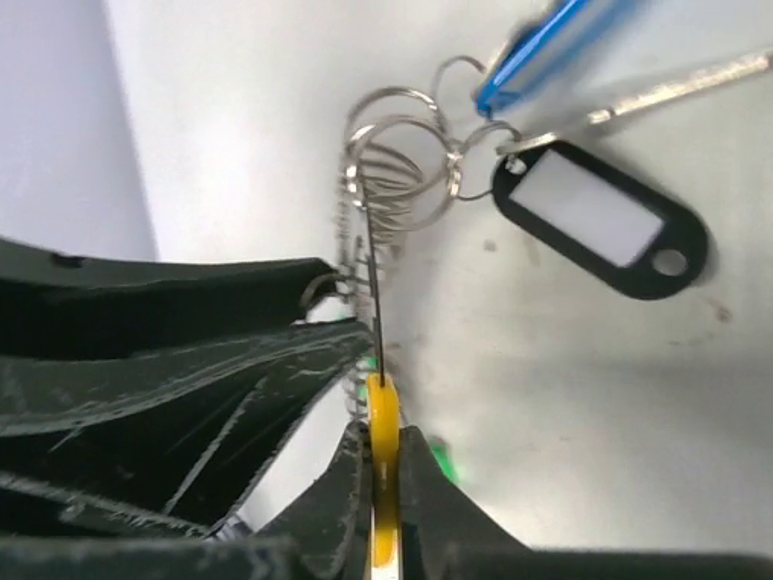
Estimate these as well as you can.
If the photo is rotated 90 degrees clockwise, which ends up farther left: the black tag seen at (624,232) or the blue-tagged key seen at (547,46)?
the black tag
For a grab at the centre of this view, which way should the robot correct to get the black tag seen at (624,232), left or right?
right
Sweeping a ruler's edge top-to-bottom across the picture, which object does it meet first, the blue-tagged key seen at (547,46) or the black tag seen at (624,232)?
the blue-tagged key
